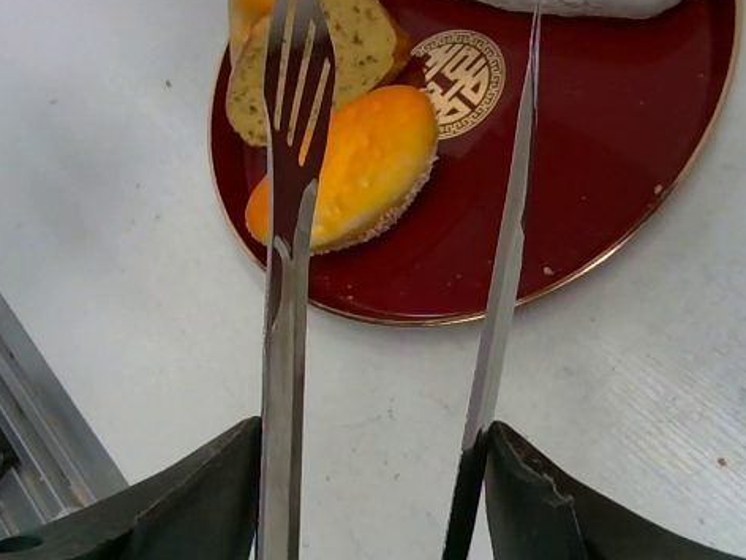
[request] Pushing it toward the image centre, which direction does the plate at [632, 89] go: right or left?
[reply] left
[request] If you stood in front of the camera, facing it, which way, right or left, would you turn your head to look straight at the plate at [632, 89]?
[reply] left
